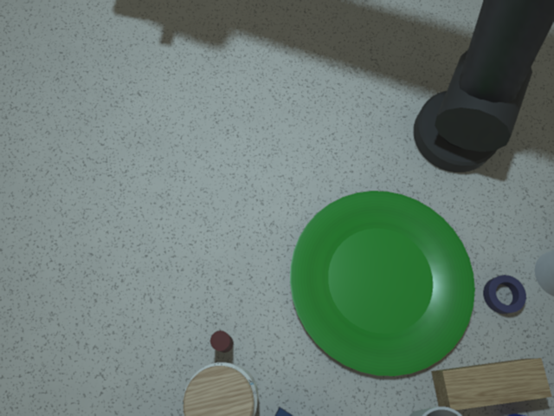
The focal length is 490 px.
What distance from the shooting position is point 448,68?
80.6cm

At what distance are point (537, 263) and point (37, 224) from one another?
72.5cm

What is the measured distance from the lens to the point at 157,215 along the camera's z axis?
71.6cm

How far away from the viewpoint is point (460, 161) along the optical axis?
716 millimetres

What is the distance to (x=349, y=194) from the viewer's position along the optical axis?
2.406 ft

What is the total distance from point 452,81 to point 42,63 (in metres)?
0.634

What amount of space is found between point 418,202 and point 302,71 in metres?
0.284

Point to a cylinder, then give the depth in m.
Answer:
[222, 341], 0.592 m

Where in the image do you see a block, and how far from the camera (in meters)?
(491, 384), 0.612 meters

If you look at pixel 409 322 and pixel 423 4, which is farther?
pixel 423 4

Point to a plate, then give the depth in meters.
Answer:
(382, 282), 0.689 meters

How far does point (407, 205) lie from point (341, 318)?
7.54 inches

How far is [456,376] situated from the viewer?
0.614 m

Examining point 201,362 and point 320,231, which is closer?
point 201,362

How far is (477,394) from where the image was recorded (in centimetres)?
60.7

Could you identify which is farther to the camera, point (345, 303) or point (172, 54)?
point (172, 54)

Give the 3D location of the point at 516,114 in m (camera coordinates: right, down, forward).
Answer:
(0.308, -0.120, 0.627)

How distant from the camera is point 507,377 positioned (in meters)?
0.615

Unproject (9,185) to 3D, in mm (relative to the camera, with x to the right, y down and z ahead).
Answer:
(-399, -34, 725)

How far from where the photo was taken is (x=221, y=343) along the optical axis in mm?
591
